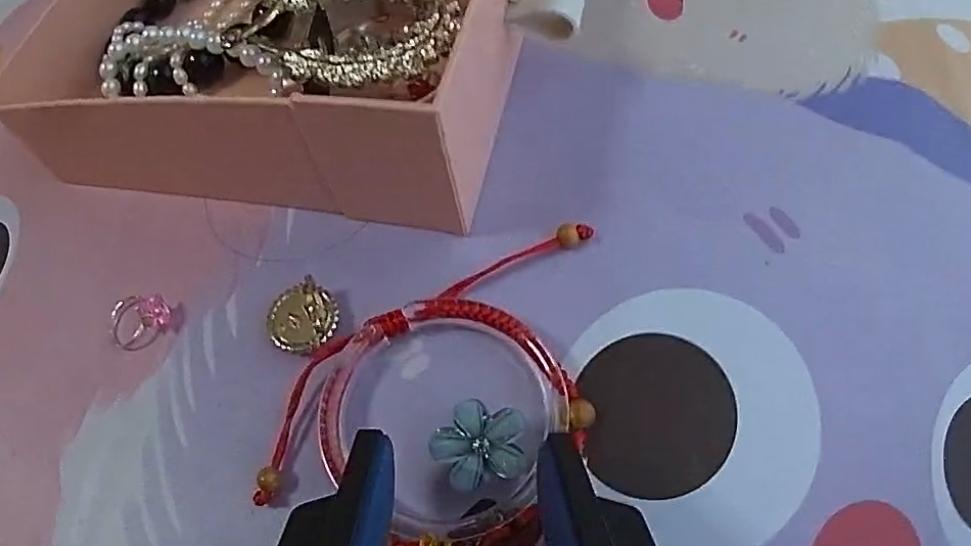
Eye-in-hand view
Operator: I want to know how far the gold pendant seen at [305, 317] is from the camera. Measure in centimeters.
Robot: The camera is 16.0 cm from the gold pendant seen at [305, 317].
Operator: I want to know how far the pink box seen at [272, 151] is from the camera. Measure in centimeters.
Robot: The camera is 15.4 cm from the pink box seen at [272, 151].
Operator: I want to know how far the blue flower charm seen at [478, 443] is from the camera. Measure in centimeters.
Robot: The camera is 14.0 cm from the blue flower charm seen at [478, 443].
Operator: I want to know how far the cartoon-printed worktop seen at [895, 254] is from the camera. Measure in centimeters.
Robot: The camera is 14.9 cm from the cartoon-printed worktop seen at [895, 254].
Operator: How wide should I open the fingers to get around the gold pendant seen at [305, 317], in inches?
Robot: Something like 0.8 in.
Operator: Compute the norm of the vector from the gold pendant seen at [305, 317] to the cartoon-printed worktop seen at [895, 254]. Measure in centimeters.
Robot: Best guess: 16.7 cm.
